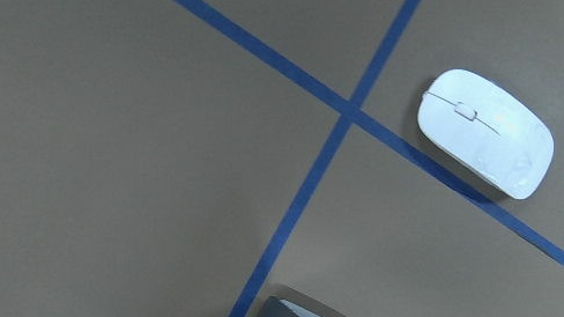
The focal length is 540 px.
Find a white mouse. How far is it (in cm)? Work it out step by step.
Position in the image: (474, 119)
Endpoints: (464, 163), (511, 96)
Apparent size = √((511 - 464)² + (163 - 96)²) = 82 px
Real size ≈ 5.8 cm
Distance from the camera = focal length · real size / apparent size = 540 · 5.8 / 82 = 38.2 cm
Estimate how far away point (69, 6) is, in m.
0.309
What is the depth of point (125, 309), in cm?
33.7
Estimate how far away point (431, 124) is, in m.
0.365
